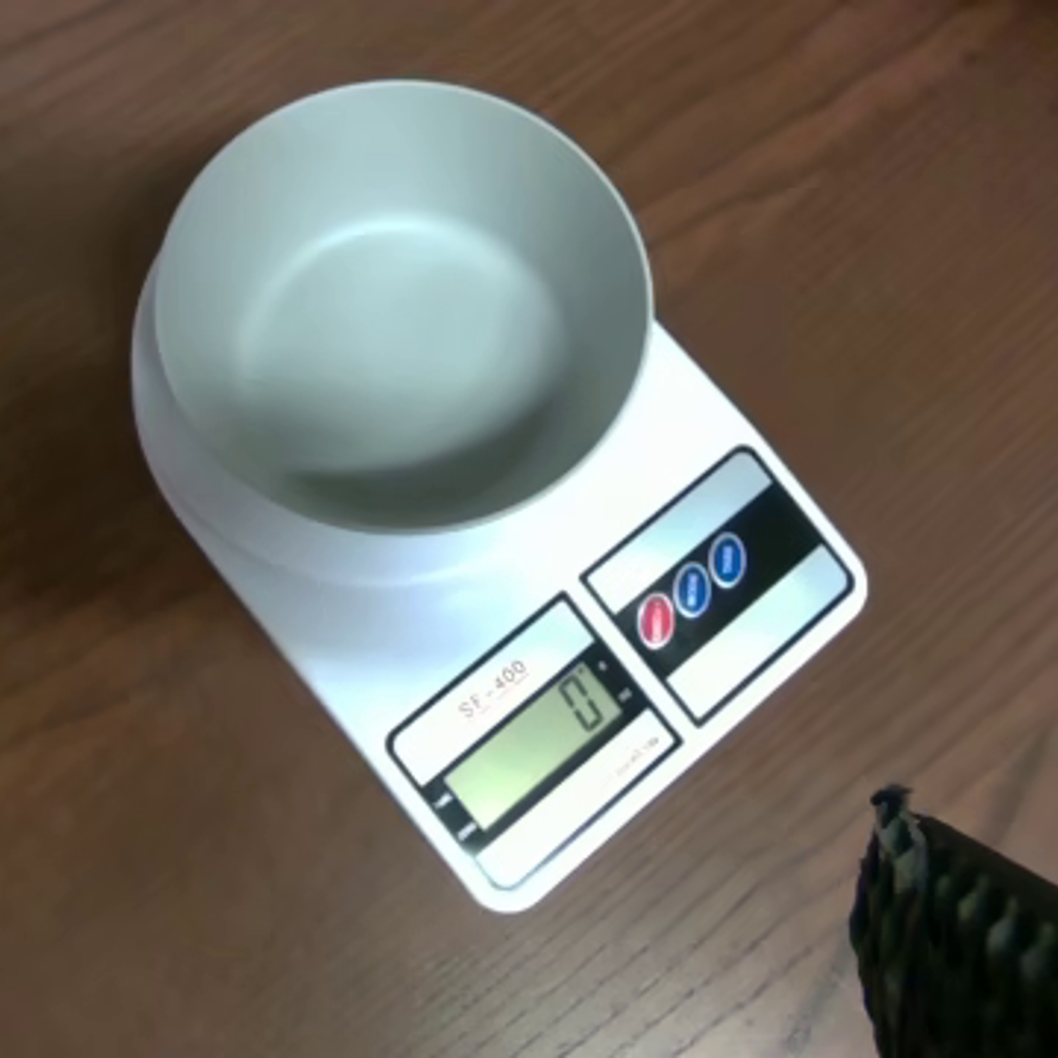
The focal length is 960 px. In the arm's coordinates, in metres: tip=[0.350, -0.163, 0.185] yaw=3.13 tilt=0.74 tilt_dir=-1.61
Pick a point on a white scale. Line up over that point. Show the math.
White scale: pixel (539, 650)
Going straight down, the gripper lands at: (394, 828)
Gap right in the picture ≈ 0.040 m
Gap up in the picture ≈ 0.049 m
Picture right, in the arm's axes = (cos(yaw), sin(yaw)) = (cos(3.13), sin(3.13)) = (-1.000, 0.012)
Picture up, in the arm's axes = (-sin(yaw), cos(yaw)) = (-0.012, -1.000)
Move = gap right × picture right + gap up × picture up = 0.040 × (-1.000, 0.012) + 0.049 × (-0.012, -1.000) = (-0.041, -0.049) m
Goal = tip + move = (0.350, -0.163) + (-0.041, -0.049) = (0.309, -0.212) m
Length of the move = √((-0.041)² + (-0.049)²) = 0.064 m
Lined up to begin with (within 0.02 m)? 0.064 ≥ 0.02, so no
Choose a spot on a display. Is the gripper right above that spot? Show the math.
Display: pixel (571, 709)
Going straight down, the gripper lands at: (394, 828)
Gap right in the picture ≈ 0.050 m
Gap up in the picture ≈ 0.033 m
Picture right, in the arm's axes = (cos(yaw), sin(yaw)) = (cos(3.13), sin(3.13)) = (-1.000, 0.012)
Picture up, in the arm's axes = (-sin(yaw), cos(yaw)) = (-0.012, -1.000)
Move = gap right × picture right + gap up × picture up = 0.050 × (-1.000, 0.012) + 0.033 × (-0.012, -1.000) = (-0.050, -0.032) m
Goal = tip + move = (0.350, -0.163) + (-0.050, -0.032) = (0.300, -0.195) m
Length of the move = √((-0.050)² + (-0.032)²) = 0.059 m
Lined up (within 0.02 m)? 0.059 ≥ 0.02, so no
